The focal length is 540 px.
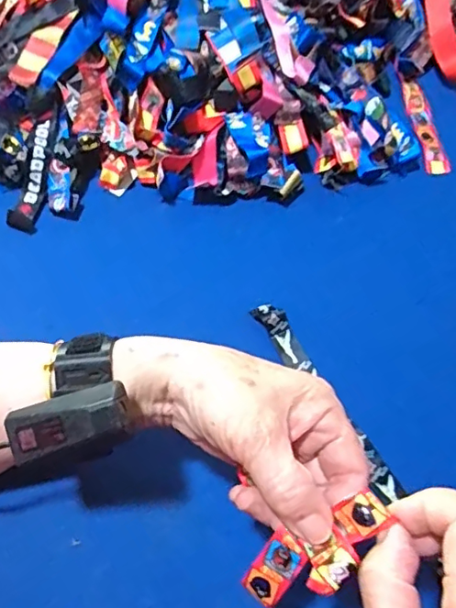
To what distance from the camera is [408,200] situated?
529mm

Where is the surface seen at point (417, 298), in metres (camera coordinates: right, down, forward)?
(0.162, -0.001, 0.512)

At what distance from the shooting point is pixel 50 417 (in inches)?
10.64

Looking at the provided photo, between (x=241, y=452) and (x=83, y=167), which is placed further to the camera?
(x=83, y=167)

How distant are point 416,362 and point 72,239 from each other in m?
0.31

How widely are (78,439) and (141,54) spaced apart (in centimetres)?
34.9

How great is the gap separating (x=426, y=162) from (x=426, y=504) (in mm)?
369

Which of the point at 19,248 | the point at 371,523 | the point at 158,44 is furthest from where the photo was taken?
the point at 158,44

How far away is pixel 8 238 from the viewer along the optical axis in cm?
43.6

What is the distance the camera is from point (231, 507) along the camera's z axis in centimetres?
36.4

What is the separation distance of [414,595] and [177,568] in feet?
0.53

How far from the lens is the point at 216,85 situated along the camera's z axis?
1.573 ft

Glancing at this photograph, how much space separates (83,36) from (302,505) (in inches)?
16.30

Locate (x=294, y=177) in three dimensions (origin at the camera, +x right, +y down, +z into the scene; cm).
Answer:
(5.2, -10.3, 48.4)

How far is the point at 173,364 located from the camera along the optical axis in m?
0.30

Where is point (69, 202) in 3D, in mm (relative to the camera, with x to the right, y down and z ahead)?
(-135, -83, 449)

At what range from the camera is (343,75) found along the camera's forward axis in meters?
0.54

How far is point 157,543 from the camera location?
351mm

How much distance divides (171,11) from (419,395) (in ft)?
1.27

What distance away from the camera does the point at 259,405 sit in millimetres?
281

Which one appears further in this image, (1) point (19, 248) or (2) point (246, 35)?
(2) point (246, 35)

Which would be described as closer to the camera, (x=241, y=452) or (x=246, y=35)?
(x=241, y=452)

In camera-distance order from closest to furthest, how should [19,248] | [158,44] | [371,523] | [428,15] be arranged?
[371,523] < [19,248] < [158,44] < [428,15]
